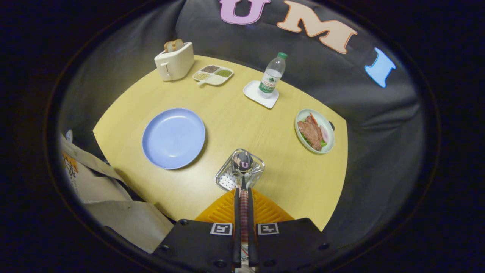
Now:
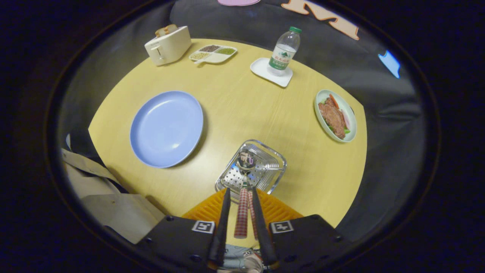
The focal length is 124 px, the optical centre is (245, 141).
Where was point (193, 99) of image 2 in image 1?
[197, 117]
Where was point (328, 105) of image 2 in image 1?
[307, 122]
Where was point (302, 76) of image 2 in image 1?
[287, 97]
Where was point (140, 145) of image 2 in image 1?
[151, 149]
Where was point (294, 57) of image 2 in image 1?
[281, 79]
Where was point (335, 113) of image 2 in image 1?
[312, 129]
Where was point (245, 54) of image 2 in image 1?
[240, 77]
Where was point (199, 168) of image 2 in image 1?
[200, 171]
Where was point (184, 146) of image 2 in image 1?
[188, 153]
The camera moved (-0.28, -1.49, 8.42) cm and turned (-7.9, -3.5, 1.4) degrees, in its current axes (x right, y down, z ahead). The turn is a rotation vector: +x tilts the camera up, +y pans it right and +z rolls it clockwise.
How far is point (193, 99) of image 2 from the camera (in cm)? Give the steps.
In image 1: (197, 117)
Lens distortion: too large to triangulate
Depth by eye: about 27.0 cm
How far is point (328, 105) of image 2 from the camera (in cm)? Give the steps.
In image 1: (307, 122)
Lens distortion: too large to triangulate
Depth by eye: about 31.1 cm
